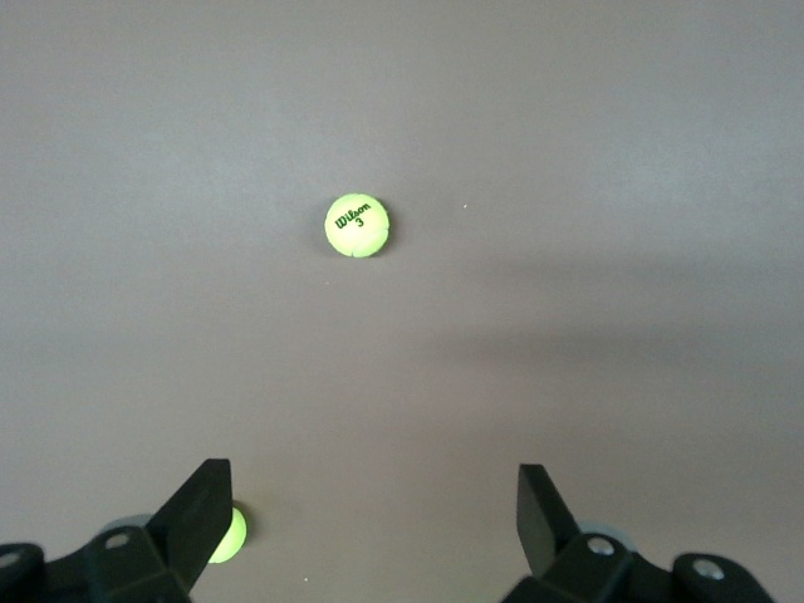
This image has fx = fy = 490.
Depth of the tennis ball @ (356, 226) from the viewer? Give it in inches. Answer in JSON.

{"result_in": 19.6}

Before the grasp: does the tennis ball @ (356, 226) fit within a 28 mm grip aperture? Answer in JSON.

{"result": false}

